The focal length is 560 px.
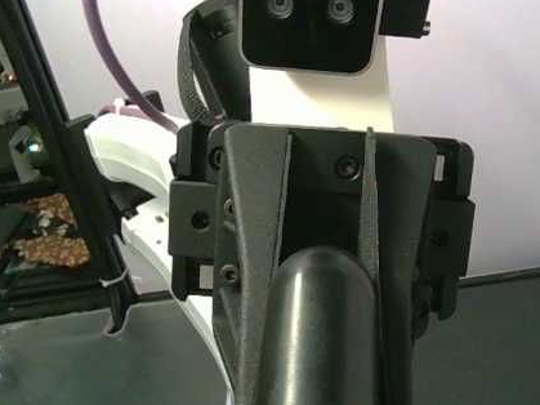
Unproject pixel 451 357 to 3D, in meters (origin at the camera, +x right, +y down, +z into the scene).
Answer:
(0.205, 0.174, 0.624)

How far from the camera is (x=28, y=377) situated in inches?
28.87

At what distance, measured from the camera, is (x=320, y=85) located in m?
0.180

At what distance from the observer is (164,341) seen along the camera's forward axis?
738 mm

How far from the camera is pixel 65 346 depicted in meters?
0.771

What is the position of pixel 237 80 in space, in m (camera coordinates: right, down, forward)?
(-0.014, -0.053, 0.243)

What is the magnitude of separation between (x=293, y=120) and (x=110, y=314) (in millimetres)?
700

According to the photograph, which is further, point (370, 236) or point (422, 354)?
point (422, 354)

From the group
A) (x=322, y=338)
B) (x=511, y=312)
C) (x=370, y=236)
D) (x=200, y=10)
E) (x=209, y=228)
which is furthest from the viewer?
(x=511, y=312)

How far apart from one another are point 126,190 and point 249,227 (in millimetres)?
390

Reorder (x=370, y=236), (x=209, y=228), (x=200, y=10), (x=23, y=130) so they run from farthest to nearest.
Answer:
(x=23, y=130)
(x=200, y=10)
(x=209, y=228)
(x=370, y=236)

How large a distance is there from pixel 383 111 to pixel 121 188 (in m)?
0.372

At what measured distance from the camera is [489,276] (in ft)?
2.372

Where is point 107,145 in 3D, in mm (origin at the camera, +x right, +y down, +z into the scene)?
(-134, -48, 468)

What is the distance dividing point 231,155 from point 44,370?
2.220ft

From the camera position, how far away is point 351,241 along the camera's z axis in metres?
0.163

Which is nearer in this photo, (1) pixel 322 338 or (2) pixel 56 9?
(1) pixel 322 338

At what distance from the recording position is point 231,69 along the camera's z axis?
24.6 cm

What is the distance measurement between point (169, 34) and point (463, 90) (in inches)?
13.47

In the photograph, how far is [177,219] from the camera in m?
0.190

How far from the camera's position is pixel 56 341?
78.2 centimetres
